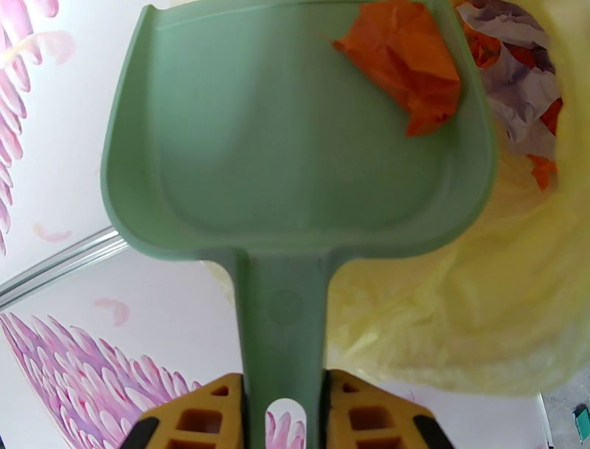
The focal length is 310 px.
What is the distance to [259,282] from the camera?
78mm

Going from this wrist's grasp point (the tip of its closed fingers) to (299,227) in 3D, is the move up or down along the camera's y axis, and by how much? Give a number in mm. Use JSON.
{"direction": "up", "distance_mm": 50}

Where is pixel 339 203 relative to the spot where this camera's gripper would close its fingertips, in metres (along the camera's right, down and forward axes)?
(0.017, -0.058, 0.022)

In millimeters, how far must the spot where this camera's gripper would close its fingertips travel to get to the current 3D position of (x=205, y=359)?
329

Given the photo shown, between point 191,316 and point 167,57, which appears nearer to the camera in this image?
point 167,57

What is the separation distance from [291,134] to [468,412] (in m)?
0.46

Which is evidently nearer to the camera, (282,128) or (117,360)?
(282,128)

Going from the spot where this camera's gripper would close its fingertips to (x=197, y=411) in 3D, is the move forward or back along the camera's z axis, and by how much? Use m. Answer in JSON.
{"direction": "back", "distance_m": 0.022}

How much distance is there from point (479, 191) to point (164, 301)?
0.41 meters

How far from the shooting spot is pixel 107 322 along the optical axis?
0.39 m

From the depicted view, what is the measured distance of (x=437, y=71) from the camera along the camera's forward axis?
0.290 ft

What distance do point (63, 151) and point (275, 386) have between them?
13.41 inches

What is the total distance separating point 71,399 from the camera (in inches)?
12.98

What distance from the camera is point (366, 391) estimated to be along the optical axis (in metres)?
0.07

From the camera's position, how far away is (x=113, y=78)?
9.31 inches

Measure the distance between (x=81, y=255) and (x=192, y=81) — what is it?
406mm

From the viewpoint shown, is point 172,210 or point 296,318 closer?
point 296,318

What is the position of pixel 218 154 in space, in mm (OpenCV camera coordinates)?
(-27, -30, 119)

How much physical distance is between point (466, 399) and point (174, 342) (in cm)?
43.1

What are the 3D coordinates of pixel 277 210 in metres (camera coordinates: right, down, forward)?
(-0.004, -0.008, 0.116)

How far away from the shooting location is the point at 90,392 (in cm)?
34.0

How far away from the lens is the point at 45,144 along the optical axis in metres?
0.24

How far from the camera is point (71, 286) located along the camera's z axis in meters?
0.40

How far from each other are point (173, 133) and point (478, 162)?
11.7 centimetres

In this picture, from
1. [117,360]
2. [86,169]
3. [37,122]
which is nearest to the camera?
[37,122]

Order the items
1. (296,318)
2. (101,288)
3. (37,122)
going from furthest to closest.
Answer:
(101,288) → (37,122) → (296,318)

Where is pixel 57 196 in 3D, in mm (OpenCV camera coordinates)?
(-295, -45, 311)
